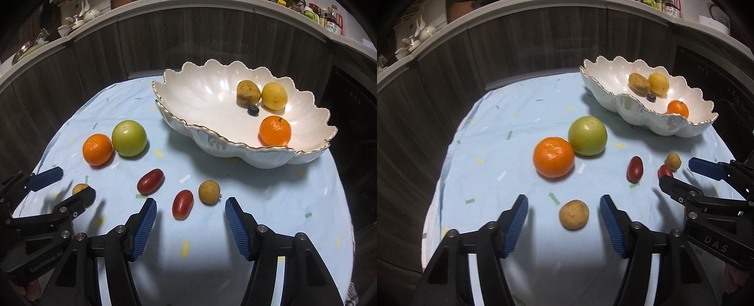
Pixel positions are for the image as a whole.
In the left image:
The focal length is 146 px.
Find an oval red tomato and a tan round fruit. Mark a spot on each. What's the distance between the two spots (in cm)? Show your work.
Oval red tomato: at (182, 208), depth ≈ 12.8 cm
Tan round fruit: at (209, 192), depth ≈ 13.4 cm
Gap across the image ≈ 2.8 cm
Depth gap = 13.4 - 12.8 = 0.6 cm
Distance = √(gap across the image² + depth gap²) = √(2.8² + 0.6²) = 2.9 cm
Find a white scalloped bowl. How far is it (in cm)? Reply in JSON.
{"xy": [212, 134], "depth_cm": 10.5}
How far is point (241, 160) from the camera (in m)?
0.173
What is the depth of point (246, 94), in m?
0.221
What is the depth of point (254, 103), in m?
0.230
